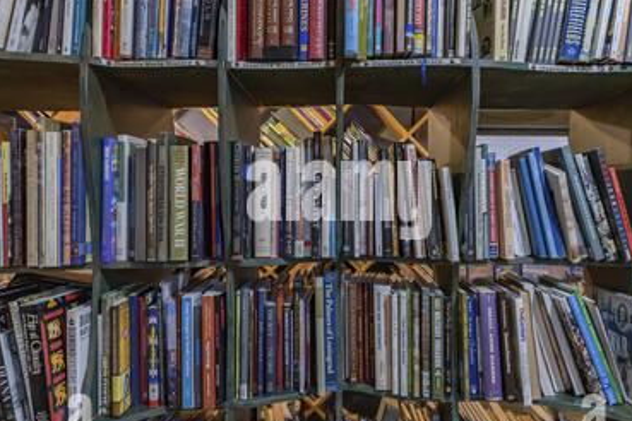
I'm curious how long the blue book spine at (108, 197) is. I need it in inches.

around 9.8 in

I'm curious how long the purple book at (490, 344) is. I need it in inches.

around 9.0 in

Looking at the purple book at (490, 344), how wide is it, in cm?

around 3.5 cm

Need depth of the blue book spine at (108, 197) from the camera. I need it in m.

around 0.857 m

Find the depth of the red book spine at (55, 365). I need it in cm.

around 84.6 cm

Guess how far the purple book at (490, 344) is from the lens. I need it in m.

around 0.884 m

